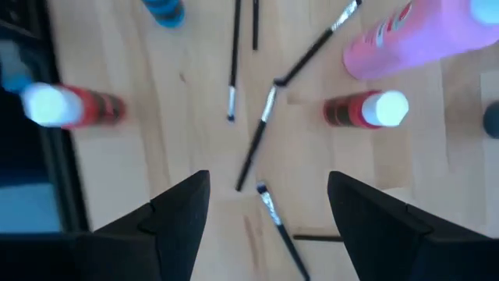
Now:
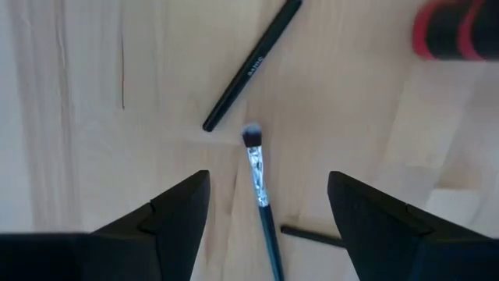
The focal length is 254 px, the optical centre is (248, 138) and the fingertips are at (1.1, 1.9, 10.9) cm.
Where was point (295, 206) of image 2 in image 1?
[298, 221]
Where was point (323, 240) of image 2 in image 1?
[323, 239]
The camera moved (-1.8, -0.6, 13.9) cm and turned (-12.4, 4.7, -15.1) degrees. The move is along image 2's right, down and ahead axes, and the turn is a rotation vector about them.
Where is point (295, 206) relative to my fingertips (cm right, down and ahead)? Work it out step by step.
Match in image 1: (298, 221)
Lens distortion: small
With the camera's turn undone = (298, 221) rotated by (12.4, -4.7, 15.1) degrees = (260, 170)
Parallax in y = 170 - 206 = -36 px
Pixels from centre = 170 - 138 = 32 px
Depth = (focal length * move down - pixels from centre * move ahead) / parallax = (254 * (-0.6) - 32 * 13.9) / (-36) = (-152.4 - 444.8) / (-36) = -597.2 / (-36) = 16.6 cm
Right of the camera = (x - centre x) * depth / focal length = (295 - 248) * 16.6 / 254 = 3.1 cm
Down from the camera = (y - centre y) * depth / focal length = (206 - 138) * 16.6 / 254 = 4.4 cm
Offset = (right, down, depth) - fingertips = (3.1, 4.4, 16.6) - (1.1, 1.9, 10.9) = (2.0, 2.5, 5.7) cm
Would the fingertips close on that exact spot? no
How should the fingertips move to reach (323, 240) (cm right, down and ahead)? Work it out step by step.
Match in image 1: (323, 239)
Lens distortion: small
With the camera's turn undone = (323, 239) rotated by (12.4, -4.7, 15.1) degrees = (277, 191)
Parallax in y = 191 - 240 = -49 px
Pixels from centre = 191 - 138 = 53 px
Depth = (focal length * move down - pixels from centre * move ahead) / parallax = (254 * (-0.6) - 53 * 13.9) / (-49) = (-152.4 - 736.7) / (-49) = -889.1 / (-49) = 18.1 cm
Right of the camera = (x - centre x) * depth / focal length = (323 - 248) * 18.1 / 254 = 5.3 cm
Down from the camera = (y - centre y) * depth / focal length = (240 - 138) * 18.1 / 254 = 7.3 cm
Offset = (right, down, depth) - fingertips = (5.3, 7.3, 18.1) - (1.1, 1.9, 10.9) = (4.2, 5.4, 7.2) cm
Would the fingertips close on that exact spot? no
